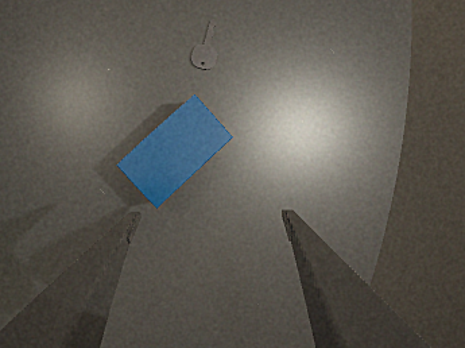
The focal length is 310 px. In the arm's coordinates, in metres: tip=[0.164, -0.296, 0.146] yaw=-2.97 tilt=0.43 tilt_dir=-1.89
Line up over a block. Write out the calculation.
Block: at (174, 151)
Where the gripper would land: (186, 185)
Gap right in the picture ~ -0.014 m
Gap up in the picture ~ 0.036 m
Picture right, in the arm's axes = (cos(yaw), sin(yaw)) = (cos(-2.97), sin(-2.97)) = (-0.985, -0.171)
Picture up, in the arm's axes = (-sin(yaw), cos(yaw)) = (0.171, -0.985)
Move = gap right * picture right + gap up * picture up = -0.014 * (-0.985, -0.171) + 0.036 * (0.171, -0.985) = (0.020, -0.033) m
Goal = tip + move = (0.164, -0.296) + (0.020, -0.033) = (0.184, -0.329) m
Length of the move = sqrt(0.020**2 + (-0.033)**2) = 0.039 m
Lined up already (within 0.02 m)? 0.039 >= 0.02, so no
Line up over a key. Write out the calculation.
Key: at (205, 50)
Where the gripper would land: (186, 185)
Gap right in the picture ~ 0.022 m
Gap up in the picture ~ 0.145 m
Picture right, in the arm's axes = (cos(yaw), sin(yaw)) = (cos(-2.97), sin(-2.97)) = (-0.985, -0.171)
Picture up, in the arm's axes = (-sin(yaw), cos(yaw)) = (0.171, -0.985)
Move = gap right * picture right + gap up * picture up = 0.022 * (-0.985, -0.171) + 0.145 * (0.171, -0.985) = (0.003, -0.147) m
Goal = tip + move = (0.164, -0.296) + (0.003, -0.147) = (0.167, -0.443) m
Length of the move = sqrt(0.003**2 + (-0.147)**2) = 0.147 m
Lined up already (within 0.02 m)? 0.147 >= 0.02, so no
